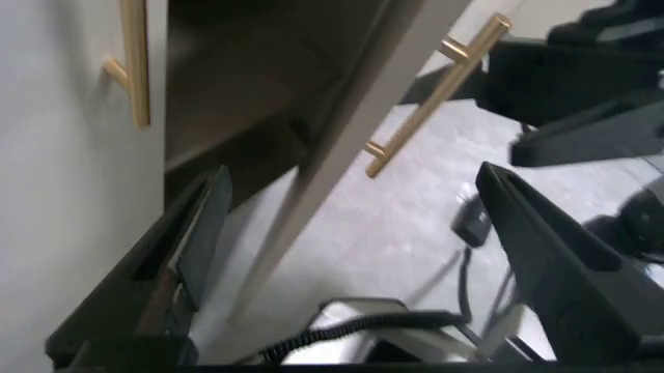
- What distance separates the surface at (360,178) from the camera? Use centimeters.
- 102.4 cm
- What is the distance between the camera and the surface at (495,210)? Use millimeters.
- 120 mm
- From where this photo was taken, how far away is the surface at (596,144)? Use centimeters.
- 16.4 cm
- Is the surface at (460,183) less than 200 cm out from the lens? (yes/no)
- Yes
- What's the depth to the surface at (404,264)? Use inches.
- 36.9 in
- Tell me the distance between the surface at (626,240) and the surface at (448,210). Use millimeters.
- 675 mm
